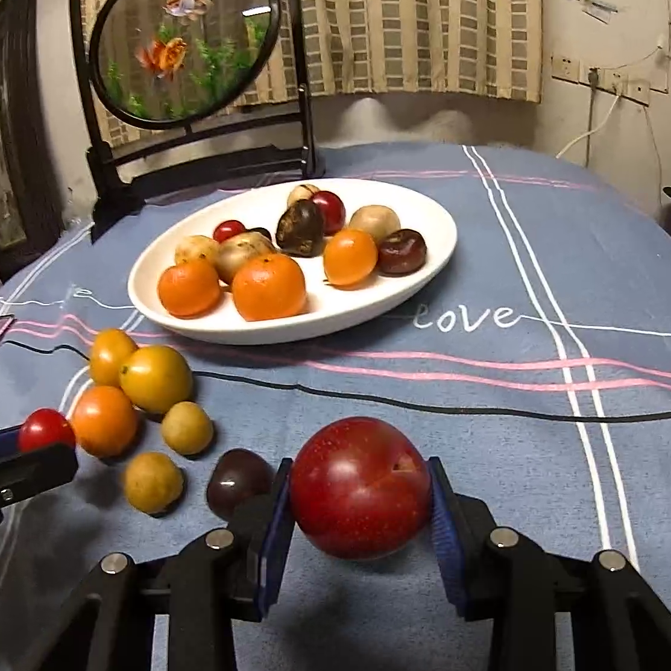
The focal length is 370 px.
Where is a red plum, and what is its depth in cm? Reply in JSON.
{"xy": [361, 488], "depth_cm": 8.8}
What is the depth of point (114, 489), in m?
0.15
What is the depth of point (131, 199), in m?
0.46
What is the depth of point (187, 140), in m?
0.40
